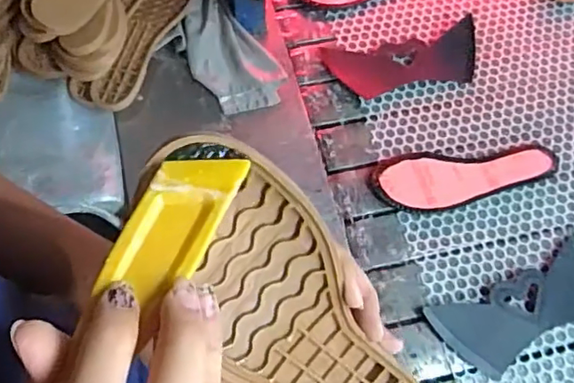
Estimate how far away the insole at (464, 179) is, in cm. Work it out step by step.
Edges: (372, 183), (555, 169)
Real span ≈ 23.1 cm
Span in pixels = √((555 - 372)² + (183 - 169)²) = 184 px
Focal length ≈ 560 px
Depth = focal length · real span / span in pixels = 560 · 23.1 / 184 = 70.3 cm
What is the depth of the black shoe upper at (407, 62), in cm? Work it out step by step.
Edges: (323, 65), (475, 31)
Real span ≈ 21.7 cm
Span in pixels = √((475 - 323)² + (65 - 31)²) = 156 px
Depth = focal length · real span / span in pixels = 560 · 21.7 / 156 = 77.9 cm
